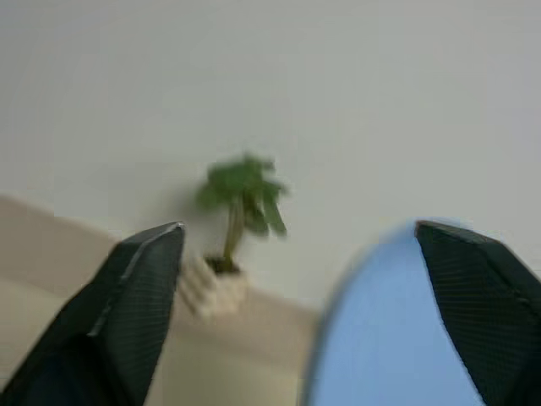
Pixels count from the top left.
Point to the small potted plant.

x=241, y=194

